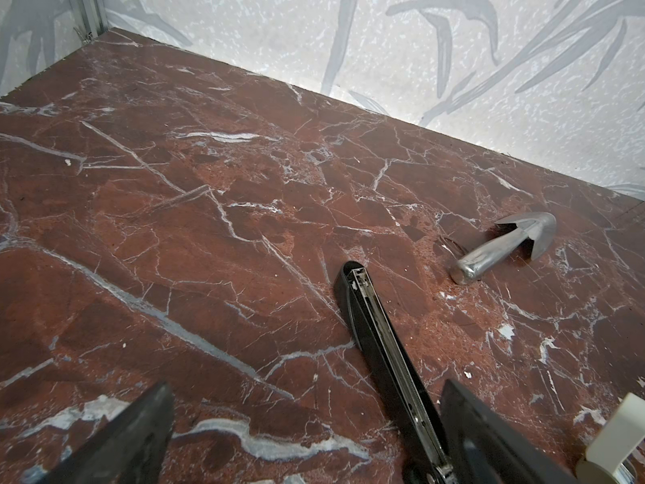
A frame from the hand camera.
Tell me the distance between the camera and the spot at (605,72).
A) 0.234m B) 0.110m C) 0.498m
Answer: C) 0.498m
Tell me the distance between the camera and the spot at (125,42).
A) 0.542m B) 0.193m C) 0.384m D) 0.272m
Answer: C) 0.384m
Tell me the distance between the camera and the spot at (159,157).
A) 0.276m B) 0.162m
Answer: A) 0.276m
Tell me the distance between the camera and the spot at (164,157).
A) 0.066m B) 0.278m C) 0.136m D) 0.570m
Answer: B) 0.278m
Tell me the distance between the camera and the spot at (499,350).
A) 0.270m B) 0.455m
Answer: A) 0.270m
